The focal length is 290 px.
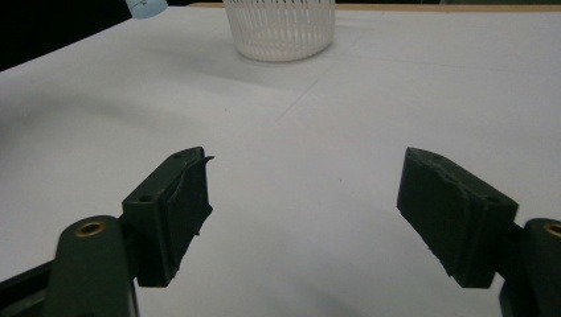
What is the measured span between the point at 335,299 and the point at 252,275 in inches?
1.68

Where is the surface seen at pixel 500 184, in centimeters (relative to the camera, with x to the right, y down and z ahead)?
(12.5, 1.4, 16.1)

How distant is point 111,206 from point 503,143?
265 millimetres

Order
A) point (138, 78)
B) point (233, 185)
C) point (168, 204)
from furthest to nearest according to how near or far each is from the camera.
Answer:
point (138, 78) > point (233, 185) > point (168, 204)

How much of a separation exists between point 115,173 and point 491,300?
0.245m

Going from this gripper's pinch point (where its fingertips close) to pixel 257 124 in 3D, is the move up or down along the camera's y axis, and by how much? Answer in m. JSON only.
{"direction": "up", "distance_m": 0.038}

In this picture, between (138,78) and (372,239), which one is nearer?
(372,239)

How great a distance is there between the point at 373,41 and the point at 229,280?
304 mm

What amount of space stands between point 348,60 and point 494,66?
0.130 metres

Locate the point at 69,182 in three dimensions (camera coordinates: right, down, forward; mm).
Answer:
(-166, 19, 226)

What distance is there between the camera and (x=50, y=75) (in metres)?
0.411

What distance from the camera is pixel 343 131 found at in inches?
8.63

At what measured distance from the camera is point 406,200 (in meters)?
0.098

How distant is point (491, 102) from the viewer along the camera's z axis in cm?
21.6

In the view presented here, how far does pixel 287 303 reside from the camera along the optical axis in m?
0.133

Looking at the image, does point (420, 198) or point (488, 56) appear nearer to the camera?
point (420, 198)

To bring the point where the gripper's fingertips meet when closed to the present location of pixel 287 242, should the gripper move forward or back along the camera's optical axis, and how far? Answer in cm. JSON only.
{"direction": "forward", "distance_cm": 4.5}

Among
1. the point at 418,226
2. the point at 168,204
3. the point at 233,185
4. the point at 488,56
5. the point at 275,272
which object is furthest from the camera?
the point at 488,56

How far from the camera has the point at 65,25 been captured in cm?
59.9

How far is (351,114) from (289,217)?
0.359 ft

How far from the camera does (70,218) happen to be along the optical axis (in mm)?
197

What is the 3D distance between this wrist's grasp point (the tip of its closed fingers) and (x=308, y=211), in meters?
0.062

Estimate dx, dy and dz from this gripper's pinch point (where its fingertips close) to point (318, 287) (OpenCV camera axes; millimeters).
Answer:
(10, 53, 24)

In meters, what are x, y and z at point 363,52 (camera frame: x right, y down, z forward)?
(0.092, -0.118, 0.315)

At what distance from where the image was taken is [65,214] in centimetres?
20.1

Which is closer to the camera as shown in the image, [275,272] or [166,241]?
[166,241]

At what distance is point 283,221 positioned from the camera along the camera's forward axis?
0.168m
